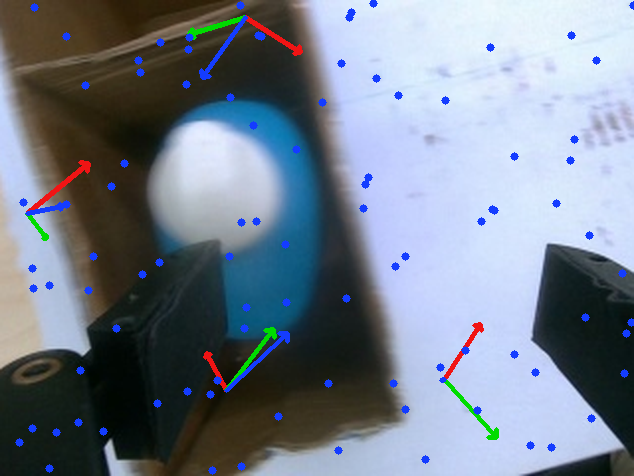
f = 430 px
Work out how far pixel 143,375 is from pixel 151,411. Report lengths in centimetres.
0.7 centimetres
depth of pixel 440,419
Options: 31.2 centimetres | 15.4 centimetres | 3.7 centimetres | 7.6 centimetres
31.2 centimetres
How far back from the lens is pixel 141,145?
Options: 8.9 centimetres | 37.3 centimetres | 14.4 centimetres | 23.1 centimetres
23.1 centimetres
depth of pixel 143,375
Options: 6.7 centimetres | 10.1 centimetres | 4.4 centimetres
6.7 centimetres
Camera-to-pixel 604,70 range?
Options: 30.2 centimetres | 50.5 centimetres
30.2 centimetres
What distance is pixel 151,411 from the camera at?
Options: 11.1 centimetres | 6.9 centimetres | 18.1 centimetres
6.9 centimetres
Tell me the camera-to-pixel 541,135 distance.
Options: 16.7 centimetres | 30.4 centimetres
30.4 centimetres
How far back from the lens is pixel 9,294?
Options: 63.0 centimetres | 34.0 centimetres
34.0 centimetres
